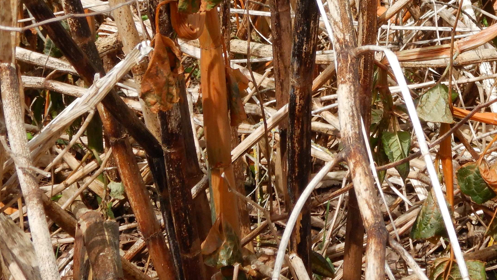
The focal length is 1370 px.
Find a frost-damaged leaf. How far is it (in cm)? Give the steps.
Position in the image: (162, 75)
Endpoints: (159, 111), (166, 36)
Size in the image = √((166 - 159)² + (111 - 36)²) = 75 px
Physical size ≈ 7.0 cm
Depth = focal length · physical size / size in the image = 1370 · 7.0 / 75 = 127.9 cm
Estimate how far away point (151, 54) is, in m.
1.27
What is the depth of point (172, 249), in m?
1.39
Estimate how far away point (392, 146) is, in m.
1.39
